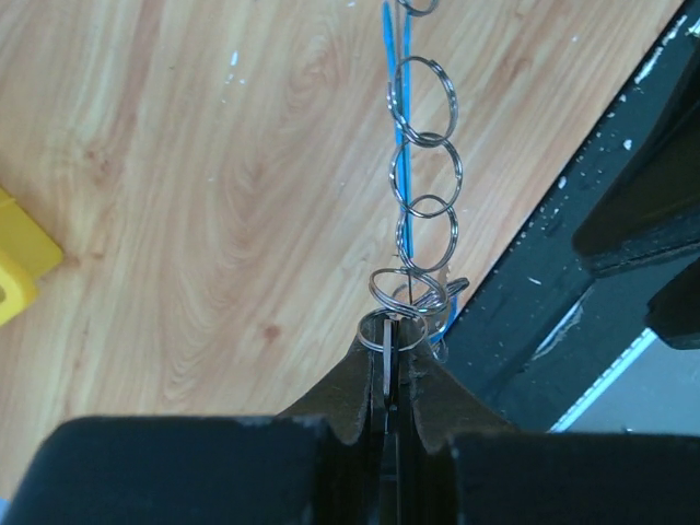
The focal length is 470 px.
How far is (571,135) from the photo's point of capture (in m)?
0.280

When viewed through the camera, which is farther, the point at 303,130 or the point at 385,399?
the point at 303,130

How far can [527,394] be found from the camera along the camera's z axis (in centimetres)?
36.0

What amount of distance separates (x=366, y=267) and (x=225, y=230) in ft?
0.342

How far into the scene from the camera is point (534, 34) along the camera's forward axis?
26.1 centimetres

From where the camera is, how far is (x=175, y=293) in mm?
378

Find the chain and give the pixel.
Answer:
(423,181)

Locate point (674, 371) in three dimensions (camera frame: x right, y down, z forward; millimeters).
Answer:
(244, 82, 331)

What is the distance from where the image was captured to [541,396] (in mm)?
359

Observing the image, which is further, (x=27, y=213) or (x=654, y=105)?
(x=27, y=213)

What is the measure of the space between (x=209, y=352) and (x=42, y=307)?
0.457 ft

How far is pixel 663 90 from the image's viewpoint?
25.9 cm

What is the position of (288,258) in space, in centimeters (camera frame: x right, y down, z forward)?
(-4.4, -0.3, 34.9)

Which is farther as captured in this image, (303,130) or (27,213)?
(27,213)

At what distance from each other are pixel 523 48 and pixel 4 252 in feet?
1.134

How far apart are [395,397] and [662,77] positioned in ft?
0.909

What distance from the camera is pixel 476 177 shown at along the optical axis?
30.1 cm

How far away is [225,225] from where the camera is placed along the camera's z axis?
346 mm
